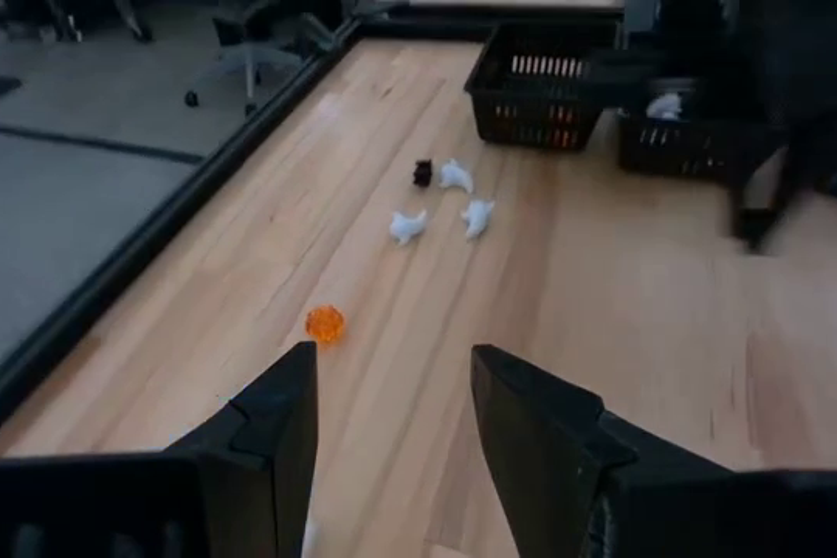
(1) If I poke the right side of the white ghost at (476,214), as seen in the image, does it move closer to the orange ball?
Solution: Yes.
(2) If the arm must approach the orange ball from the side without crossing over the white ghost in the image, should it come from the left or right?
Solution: Left.
